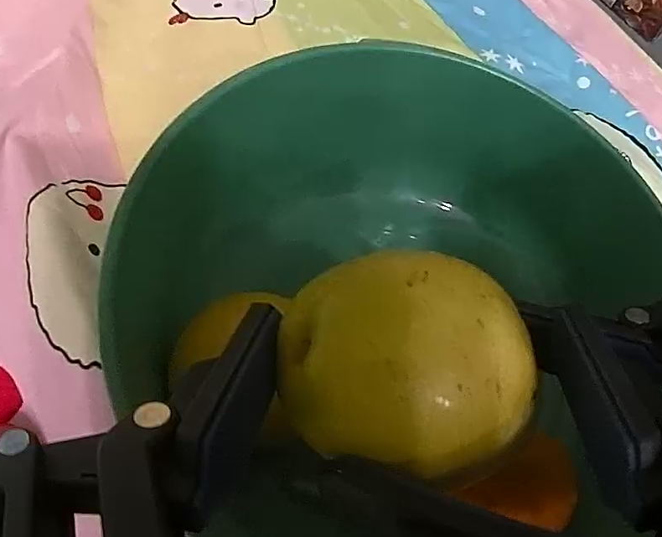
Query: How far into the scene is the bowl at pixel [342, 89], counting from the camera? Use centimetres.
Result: The bowl at pixel [342, 89] sits about 19.3 cm away.
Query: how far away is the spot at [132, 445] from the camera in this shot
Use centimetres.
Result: The camera is 7.5 cm from the spot at [132, 445].
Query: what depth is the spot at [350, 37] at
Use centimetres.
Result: 29.8 cm, roughly.
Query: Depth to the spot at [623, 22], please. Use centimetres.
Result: Looks like 46.1 cm.
